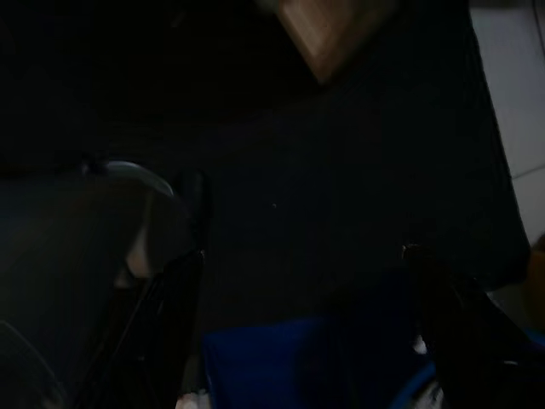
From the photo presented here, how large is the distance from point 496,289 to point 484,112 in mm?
360

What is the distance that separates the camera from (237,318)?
666 millimetres

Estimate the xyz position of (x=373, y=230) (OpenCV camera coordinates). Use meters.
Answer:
(0.194, 0.057, 0.652)

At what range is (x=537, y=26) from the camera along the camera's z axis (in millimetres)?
659

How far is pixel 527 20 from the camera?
0.66 metres

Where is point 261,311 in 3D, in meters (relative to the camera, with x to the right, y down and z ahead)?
(-0.019, 0.217, 0.669)

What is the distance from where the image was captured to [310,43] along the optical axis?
20.33 inches

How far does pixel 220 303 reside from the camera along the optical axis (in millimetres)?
663

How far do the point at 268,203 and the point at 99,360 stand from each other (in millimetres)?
579

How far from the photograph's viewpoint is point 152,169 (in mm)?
619

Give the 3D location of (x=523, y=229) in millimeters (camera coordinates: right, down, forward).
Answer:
(513, 59, 691)

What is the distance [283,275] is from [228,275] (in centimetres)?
10.6

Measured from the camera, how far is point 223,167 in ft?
2.06

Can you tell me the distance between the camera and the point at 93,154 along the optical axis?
610mm

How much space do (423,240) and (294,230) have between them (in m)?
0.26

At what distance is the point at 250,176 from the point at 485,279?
0.53m

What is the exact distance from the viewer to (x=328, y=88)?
0.62m

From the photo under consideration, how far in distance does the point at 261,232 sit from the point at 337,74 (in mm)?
320
